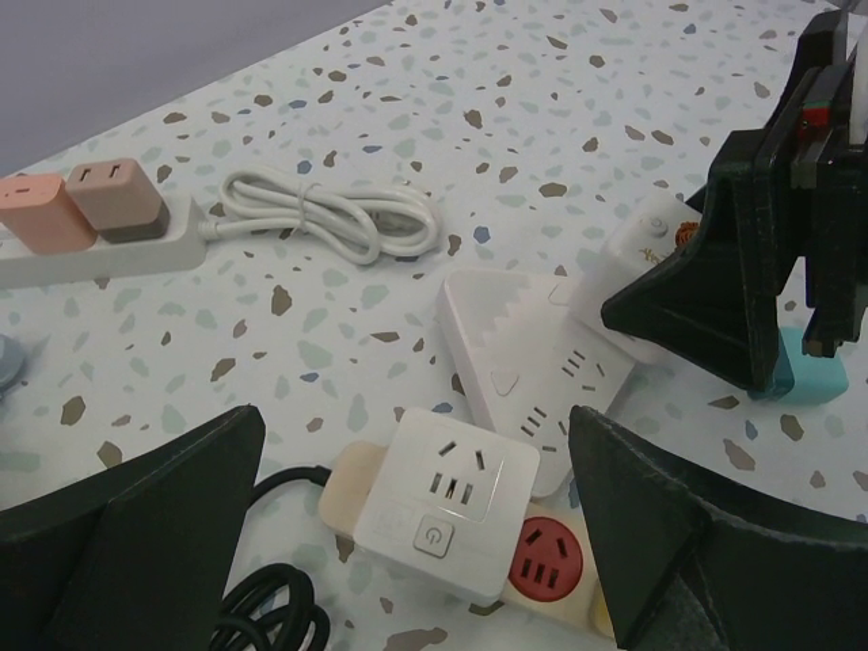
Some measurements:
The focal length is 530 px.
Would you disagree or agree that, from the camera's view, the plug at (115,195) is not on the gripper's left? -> Disagree.
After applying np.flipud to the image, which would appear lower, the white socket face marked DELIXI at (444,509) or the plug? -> The plug.
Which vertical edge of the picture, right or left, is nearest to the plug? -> Left.
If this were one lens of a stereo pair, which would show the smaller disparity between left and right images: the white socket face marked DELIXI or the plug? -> The plug.
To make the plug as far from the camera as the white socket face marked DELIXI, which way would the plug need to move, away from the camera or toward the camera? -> Toward the camera.
